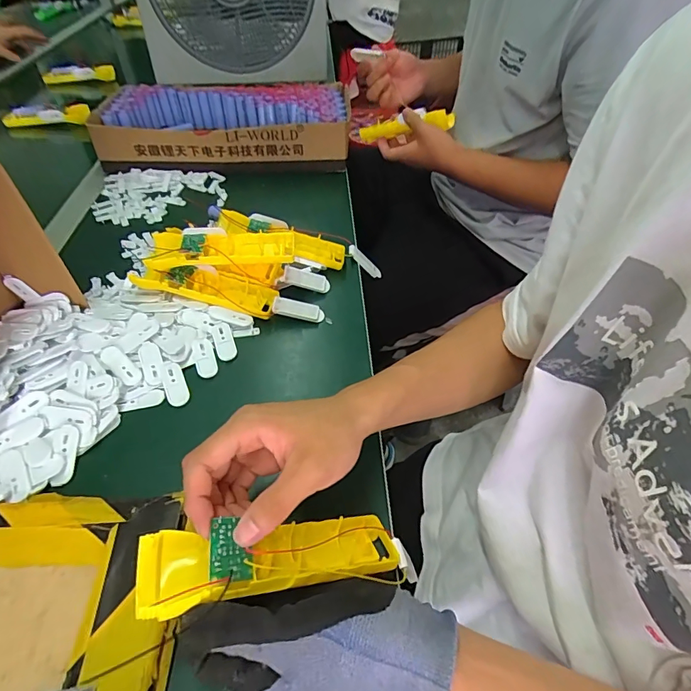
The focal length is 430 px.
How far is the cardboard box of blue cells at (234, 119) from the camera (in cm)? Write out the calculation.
Endpoints: (87, 124), (348, 124)
Real size ≈ 46.9 cm
Size in pixels = 348 - 87 = 261 px
Depth = focal length · real size / size in pixels = 430 · 46.9 / 261 = 77.3 cm
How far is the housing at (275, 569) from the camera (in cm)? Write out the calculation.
Endpoints: (134, 586), (388, 532)
Real size ≈ 16.5 cm
Size in pixels = √((388 - 134)² + (586 - 532)²) = 260 px
Depth = focal length · real size / size in pixels = 430 · 16.5 / 260 = 27.3 cm
